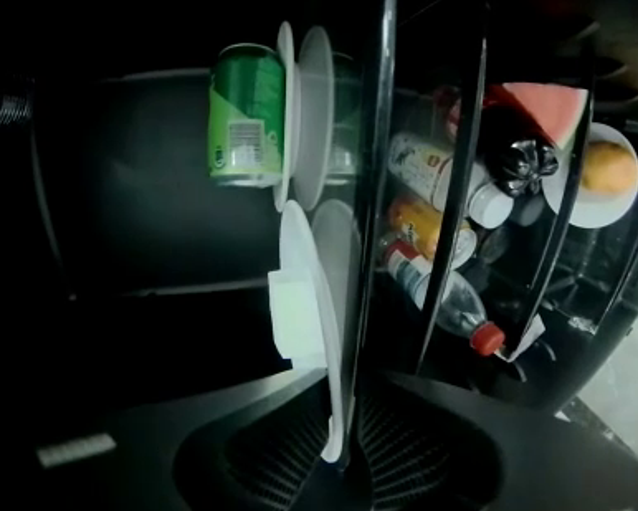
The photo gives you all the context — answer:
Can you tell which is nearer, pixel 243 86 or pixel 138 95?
pixel 243 86

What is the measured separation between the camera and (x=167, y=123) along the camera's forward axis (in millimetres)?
250

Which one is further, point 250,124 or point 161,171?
point 161,171

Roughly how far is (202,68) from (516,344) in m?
0.457

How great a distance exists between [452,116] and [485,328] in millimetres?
212

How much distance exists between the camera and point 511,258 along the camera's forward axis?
0.241 meters

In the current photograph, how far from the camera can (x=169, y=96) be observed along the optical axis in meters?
0.237

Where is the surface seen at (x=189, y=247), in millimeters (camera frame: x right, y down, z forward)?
(-174, -11, 318)

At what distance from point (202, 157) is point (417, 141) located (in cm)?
25.9

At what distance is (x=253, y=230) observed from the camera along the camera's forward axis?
33.1 cm

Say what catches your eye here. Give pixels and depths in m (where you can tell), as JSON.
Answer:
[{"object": "green can", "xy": [247, 111], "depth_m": 0.172}, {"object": "plate", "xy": [333, 348]}, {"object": "orange fruit", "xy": [609, 172]}]

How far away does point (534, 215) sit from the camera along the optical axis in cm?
20.7

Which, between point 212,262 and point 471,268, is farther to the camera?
point 212,262

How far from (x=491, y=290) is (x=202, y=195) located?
379 millimetres

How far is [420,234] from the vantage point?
0.283 m

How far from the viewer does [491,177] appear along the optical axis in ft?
0.586

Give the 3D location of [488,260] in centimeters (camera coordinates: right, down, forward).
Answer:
(21.0, 0.6, 26.9)

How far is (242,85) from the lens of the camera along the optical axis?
0.167 m
